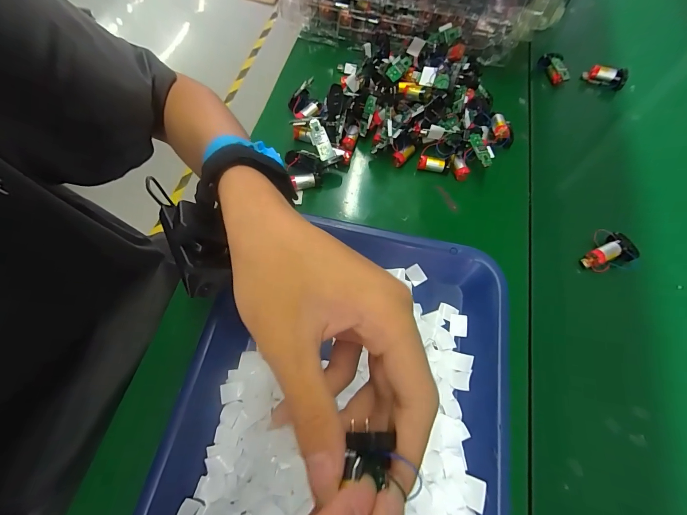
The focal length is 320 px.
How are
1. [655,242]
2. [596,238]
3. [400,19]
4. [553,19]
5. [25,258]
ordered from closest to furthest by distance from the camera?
1. [25,258]
2. [596,238]
3. [400,19]
4. [553,19]
5. [655,242]

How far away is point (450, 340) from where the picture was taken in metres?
0.302

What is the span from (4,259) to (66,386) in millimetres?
114

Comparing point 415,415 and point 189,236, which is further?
point 189,236

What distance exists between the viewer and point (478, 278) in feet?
0.998

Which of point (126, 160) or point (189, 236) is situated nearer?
point (189, 236)

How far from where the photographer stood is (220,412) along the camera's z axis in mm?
262

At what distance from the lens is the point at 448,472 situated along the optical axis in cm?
24.5

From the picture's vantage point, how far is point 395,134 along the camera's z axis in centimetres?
36.4

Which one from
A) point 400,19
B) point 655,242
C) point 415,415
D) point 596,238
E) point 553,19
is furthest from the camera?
point 655,242

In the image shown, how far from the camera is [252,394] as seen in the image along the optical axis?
0.893 ft

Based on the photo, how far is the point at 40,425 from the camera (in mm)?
244

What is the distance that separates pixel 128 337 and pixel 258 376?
14.2cm

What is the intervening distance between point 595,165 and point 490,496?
41.52 inches

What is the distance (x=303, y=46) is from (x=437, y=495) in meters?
0.546

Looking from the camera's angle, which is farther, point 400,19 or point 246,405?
point 400,19

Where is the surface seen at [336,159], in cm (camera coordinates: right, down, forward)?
(-0.7, -10.7, 34.9)

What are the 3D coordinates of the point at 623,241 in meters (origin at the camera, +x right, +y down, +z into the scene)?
(0.296, -0.017, 0.339)

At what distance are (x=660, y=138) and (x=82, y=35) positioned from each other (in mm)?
1188

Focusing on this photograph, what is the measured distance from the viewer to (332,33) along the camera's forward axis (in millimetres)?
443

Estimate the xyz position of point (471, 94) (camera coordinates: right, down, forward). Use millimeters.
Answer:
(155, -198, 389)

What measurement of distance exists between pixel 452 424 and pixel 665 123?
1022 millimetres

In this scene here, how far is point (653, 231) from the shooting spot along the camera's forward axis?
89.2cm
